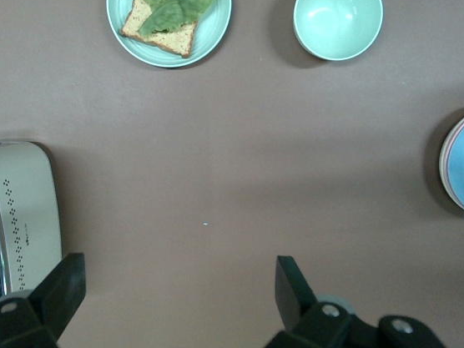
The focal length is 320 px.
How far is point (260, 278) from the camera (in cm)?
58.7
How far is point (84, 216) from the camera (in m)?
0.575
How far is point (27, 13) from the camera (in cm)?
53.6
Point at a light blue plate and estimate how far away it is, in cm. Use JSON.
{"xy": [212, 26], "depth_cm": 53.0}
